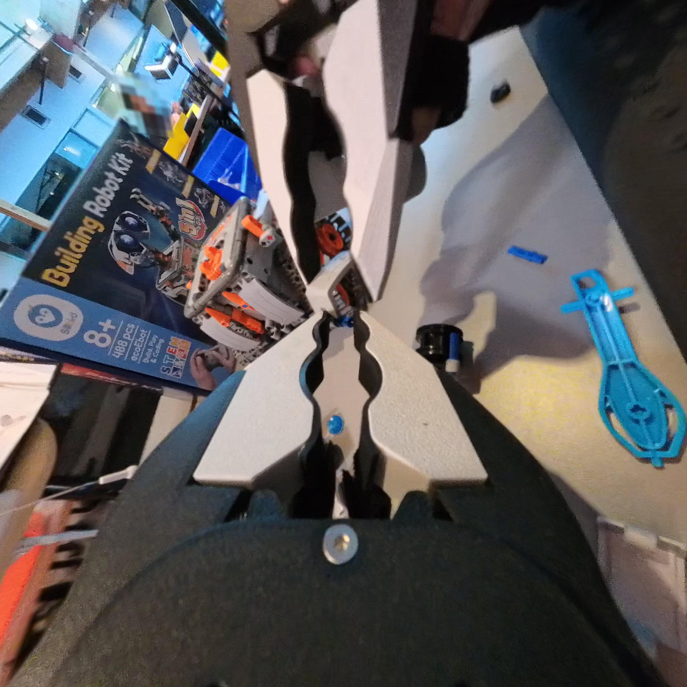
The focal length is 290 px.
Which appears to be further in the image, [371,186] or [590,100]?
[590,100]

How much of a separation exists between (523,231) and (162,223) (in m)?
0.410

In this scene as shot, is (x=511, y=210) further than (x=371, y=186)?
Yes

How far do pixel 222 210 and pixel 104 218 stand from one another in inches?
6.72

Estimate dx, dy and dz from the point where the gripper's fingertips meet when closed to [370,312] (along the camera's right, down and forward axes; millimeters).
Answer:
(25, -13, 115)

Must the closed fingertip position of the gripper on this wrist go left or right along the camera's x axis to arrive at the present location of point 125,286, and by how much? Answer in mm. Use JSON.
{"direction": "left", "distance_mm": 245}

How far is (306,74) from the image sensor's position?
0.134 m

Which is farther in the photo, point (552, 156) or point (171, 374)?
point (171, 374)

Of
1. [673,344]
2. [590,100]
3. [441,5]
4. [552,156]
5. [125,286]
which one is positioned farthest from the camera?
[125,286]

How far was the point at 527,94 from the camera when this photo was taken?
0.231 metres

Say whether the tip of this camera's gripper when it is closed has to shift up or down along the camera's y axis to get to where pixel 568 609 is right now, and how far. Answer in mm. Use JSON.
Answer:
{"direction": "down", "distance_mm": 55}

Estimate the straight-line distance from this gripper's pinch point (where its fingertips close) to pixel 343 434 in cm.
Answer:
12.6

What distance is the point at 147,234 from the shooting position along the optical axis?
35.8cm

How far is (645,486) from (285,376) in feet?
0.515

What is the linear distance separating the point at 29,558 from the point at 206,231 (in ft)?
5.054

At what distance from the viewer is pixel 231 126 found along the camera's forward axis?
107.23 inches

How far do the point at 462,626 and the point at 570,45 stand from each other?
0.323 m

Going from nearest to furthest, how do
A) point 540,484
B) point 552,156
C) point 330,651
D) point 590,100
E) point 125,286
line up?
point 330,651 → point 540,484 → point 590,100 → point 552,156 → point 125,286

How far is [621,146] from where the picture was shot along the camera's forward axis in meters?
0.155

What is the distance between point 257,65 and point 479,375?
19.6cm

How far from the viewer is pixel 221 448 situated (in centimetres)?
6.9

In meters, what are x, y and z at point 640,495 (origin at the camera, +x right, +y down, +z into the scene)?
(0.126, 0.064, 0.122)

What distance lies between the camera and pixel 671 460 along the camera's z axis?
119 millimetres

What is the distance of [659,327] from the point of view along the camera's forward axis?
135mm

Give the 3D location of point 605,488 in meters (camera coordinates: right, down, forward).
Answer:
(0.118, 0.065, 0.129)

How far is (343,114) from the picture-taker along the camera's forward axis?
0.108m

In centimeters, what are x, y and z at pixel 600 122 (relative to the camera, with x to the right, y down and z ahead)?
(14.9, -12.8, 16.7)
